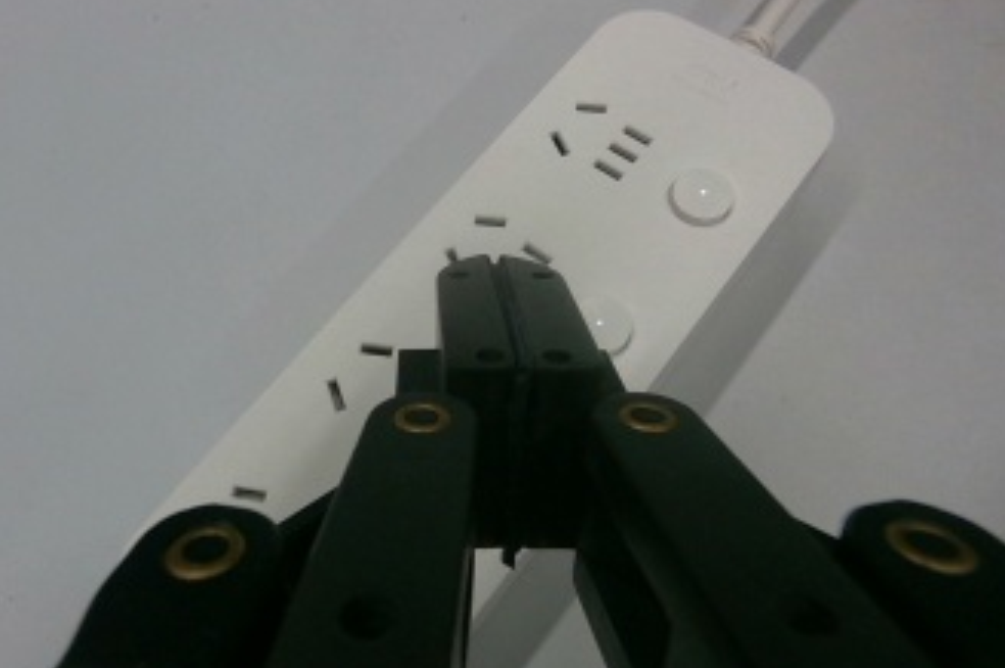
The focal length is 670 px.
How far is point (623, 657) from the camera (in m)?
0.072
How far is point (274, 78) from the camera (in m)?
0.229
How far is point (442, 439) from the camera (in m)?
0.074
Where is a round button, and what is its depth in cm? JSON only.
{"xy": [703, 197], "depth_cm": 15.9}
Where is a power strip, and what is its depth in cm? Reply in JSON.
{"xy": [629, 185], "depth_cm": 16.4}
